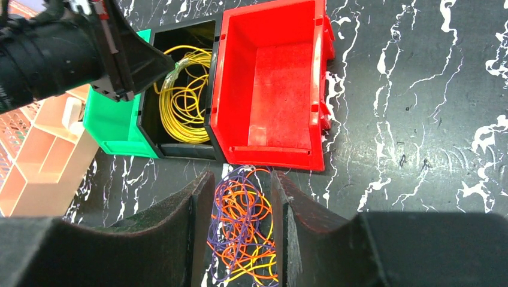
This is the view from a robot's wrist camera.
Identify which of the red plastic bin near (x=269, y=116) and the green bin near (x=110, y=119) is closer to the gripper's fingertips.
[a] the red plastic bin
[b] the green bin
[a]
what move in the camera's directions, left/right, up/down and forward/back, gets the black bin near (x=196, y=32) to where the red plastic bin near (x=269, y=116) is?
[a] 97 millimetres to the left / 113 millimetres down / 0 millimetres back
[b] 97 millimetres to the right / 113 millimetres up / 0 millimetres back
[c] 97 millimetres to the left / 113 millimetres up / 0 millimetres back
[d] 97 millimetres to the right / 113 millimetres down / 0 millimetres back
[d]
